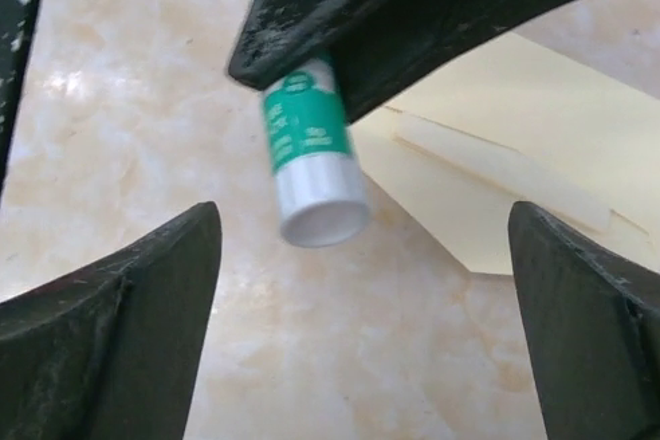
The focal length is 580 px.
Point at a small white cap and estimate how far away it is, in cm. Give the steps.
Position in the image: (319, 181)
Edge pixels: (279, 208), (365, 190)
Apparent size = √((365 - 279)² + (208 - 190)²) = 88 px
True size ≈ 1.7 cm
Distance from the camera = focal length × true size / apparent size = 580 × 1.7 / 88 = 11.2 cm
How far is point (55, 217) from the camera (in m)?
0.312
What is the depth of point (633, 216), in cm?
35.7
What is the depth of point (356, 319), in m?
0.313
